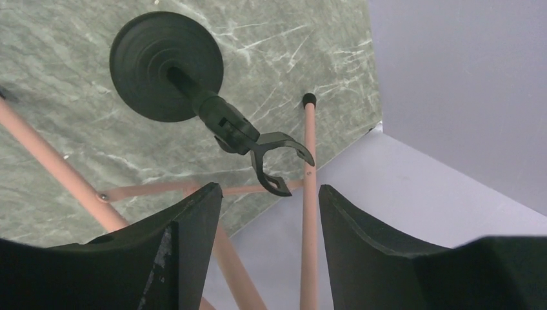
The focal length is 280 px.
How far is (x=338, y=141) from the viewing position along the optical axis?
19.78 inches

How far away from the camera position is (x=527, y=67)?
285 mm

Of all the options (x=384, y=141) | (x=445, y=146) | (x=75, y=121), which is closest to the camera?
(x=75, y=121)

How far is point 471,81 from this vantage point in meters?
0.34

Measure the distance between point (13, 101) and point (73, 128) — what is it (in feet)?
0.16

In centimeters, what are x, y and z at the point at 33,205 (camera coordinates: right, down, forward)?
(-26.2, 5.5, 29.6)

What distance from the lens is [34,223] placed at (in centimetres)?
30.5

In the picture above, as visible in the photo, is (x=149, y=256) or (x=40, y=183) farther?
(x=40, y=183)

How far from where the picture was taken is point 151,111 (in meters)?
0.30

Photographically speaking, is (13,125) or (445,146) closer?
(13,125)

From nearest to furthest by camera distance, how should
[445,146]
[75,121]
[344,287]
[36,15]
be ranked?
[344,287]
[36,15]
[75,121]
[445,146]

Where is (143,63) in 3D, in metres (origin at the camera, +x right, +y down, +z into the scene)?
(-0.133, -0.089, 0.274)

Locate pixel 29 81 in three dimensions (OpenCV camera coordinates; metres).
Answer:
(-0.223, -0.065, 0.248)

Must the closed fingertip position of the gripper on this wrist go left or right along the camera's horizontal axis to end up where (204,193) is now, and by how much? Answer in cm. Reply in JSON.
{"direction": "left", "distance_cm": 2.6}

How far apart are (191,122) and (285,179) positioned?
0.20 m

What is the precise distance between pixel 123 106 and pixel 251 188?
0.727 ft

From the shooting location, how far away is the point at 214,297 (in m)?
0.45

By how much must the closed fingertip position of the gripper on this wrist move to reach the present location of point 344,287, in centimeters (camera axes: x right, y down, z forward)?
(2.7, 2.4, -6.0)

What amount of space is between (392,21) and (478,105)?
0.16m

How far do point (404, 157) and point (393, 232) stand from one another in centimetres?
47.1

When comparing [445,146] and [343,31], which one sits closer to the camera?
[343,31]

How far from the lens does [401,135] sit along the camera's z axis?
52.5 cm

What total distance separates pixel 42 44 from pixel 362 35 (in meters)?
0.39

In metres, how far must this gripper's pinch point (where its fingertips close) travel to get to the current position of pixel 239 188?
0.29

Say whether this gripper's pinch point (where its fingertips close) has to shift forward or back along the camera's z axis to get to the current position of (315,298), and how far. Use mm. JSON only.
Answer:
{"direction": "forward", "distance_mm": 67}

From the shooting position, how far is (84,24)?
25.0 centimetres

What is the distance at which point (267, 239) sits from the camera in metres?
0.49
